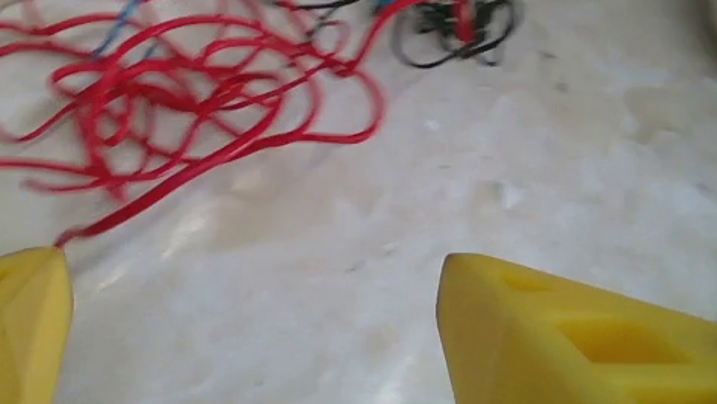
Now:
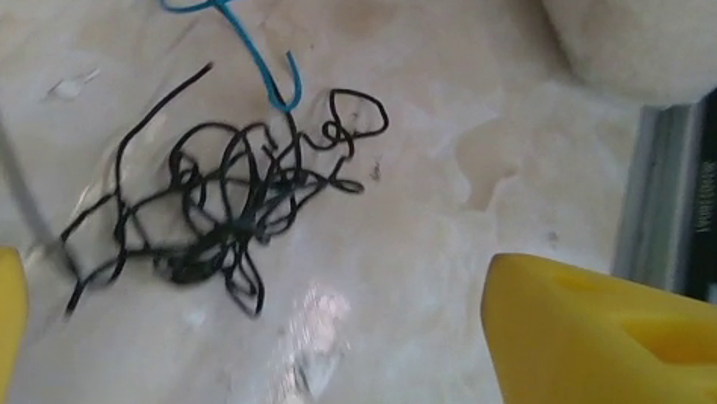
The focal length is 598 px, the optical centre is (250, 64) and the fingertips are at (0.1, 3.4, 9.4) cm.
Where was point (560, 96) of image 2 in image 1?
out of view
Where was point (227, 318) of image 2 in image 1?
[451, 132]
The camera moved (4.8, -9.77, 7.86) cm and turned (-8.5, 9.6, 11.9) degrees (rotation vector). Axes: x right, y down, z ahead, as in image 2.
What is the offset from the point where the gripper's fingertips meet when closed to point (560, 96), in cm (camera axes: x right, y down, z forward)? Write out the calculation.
Match in image 1: out of view, so can't triangulate
Depth by eye ≈ 27.6 cm
Right of the camera ≈ 14.5 cm
Down from the camera ≈ 1.5 cm
Offset = (right, down, depth) - fingertips = (14.5, 1.5, 27.6) - (0.1, 3.4, 9.4) = (14.4, -1.9, 18.2) cm
Would closing now pinch that exact spot? no
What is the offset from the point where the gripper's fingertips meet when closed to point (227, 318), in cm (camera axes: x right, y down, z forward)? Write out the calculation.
Match in image 1: (451, 132)
Lens distortion: small
With the camera's turn undone = (451, 132) rotated by (8.5, -9.6, -11.9) degrees = (345, 12)
Parallax in y = 12 - 318 = -306 px
Pixels from centre = 12 - 64 = -52 px
Depth = (focal length · move down - pixels from centre · move ahead) / parallax = (598 · (-9.77) - (-52) · 7.86) / (-306) = (-5842.46 - (-408.72)) / (-306) = -5433.74 / (-306) = 17.8 cm
Right of the camera = (x - centre x) · depth / focal length = (227 - 250) · 17.8 / 598 = -0.7 cm
Down from the camera = (y - centre y) · depth / focal length = (318 - 64) · 17.8 / 598 = 7.6 cm
Offset = (right, down, depth) - fingertips = (-0.7, 7.6, 17.8) - (0.1, 3.4, 9.4) = (-0.8, 4.2, 8.4) cm
Would closing now pinch that exact spot? no
